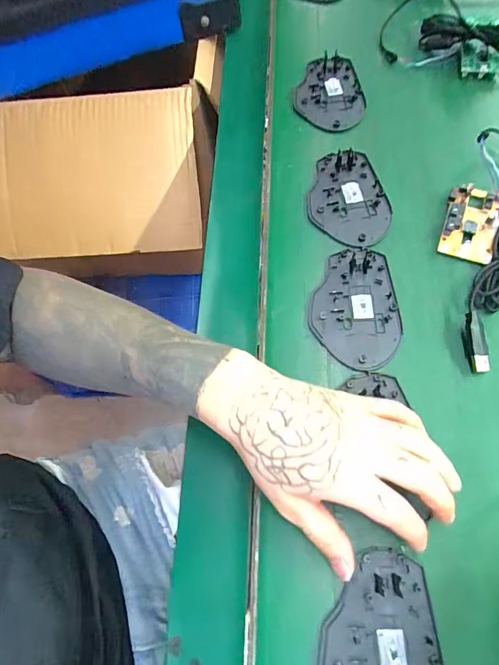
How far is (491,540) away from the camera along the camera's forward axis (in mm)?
287

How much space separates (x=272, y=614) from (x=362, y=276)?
268 millimetres

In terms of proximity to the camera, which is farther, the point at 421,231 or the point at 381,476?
the point at 421,231

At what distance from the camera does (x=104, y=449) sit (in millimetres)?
476

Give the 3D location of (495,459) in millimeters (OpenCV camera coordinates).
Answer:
(181, 93, 310)

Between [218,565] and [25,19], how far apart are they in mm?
663

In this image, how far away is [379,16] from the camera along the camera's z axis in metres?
0.539

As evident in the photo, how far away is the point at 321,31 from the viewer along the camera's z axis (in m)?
0.529

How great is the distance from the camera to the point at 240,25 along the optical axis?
0.530 m

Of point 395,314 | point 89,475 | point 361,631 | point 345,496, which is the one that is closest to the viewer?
point 345,496

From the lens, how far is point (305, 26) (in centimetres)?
53.6

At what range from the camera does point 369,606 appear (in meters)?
0.272

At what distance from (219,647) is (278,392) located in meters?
0.170

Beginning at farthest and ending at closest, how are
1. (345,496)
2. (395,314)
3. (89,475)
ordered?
(89,475) > (395,314) > (345,496)

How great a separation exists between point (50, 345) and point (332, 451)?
20.9cm

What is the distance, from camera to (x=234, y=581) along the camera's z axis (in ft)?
0.948

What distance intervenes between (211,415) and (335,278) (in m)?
0.176

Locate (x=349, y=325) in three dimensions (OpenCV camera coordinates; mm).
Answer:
(83, -5, 352)

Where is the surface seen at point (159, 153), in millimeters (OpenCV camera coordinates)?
(-103, -205, 482)

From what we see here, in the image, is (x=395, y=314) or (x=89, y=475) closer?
(x=395, y=314)

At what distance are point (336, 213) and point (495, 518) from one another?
0.279m

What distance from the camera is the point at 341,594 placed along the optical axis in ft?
0.910

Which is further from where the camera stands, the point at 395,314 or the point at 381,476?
the point at 395,314
